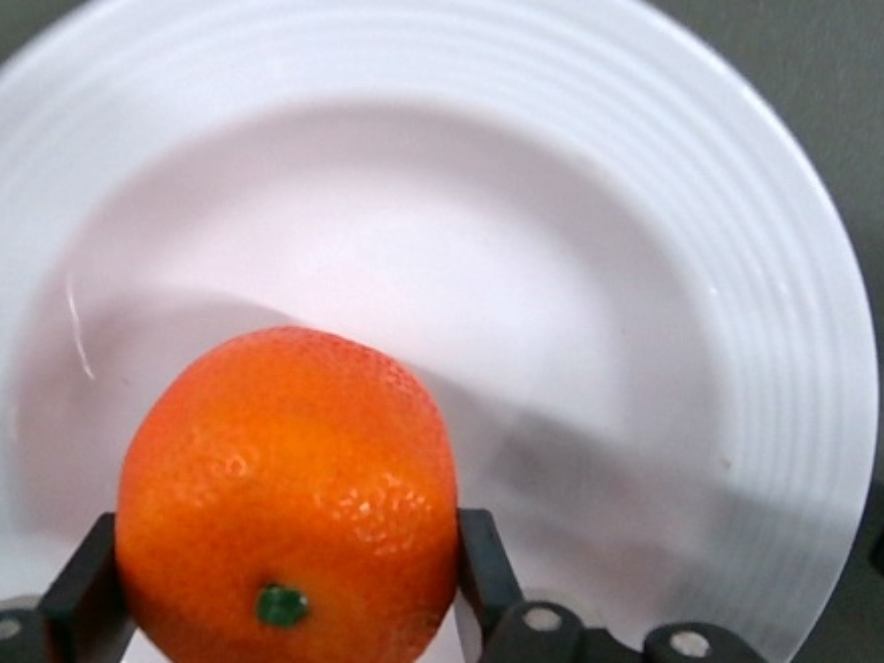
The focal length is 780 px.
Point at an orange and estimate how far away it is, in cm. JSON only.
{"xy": [290, 510], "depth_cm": 12.9}
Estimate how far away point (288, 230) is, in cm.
18.1
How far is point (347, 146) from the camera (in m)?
0.171
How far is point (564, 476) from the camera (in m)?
0.192
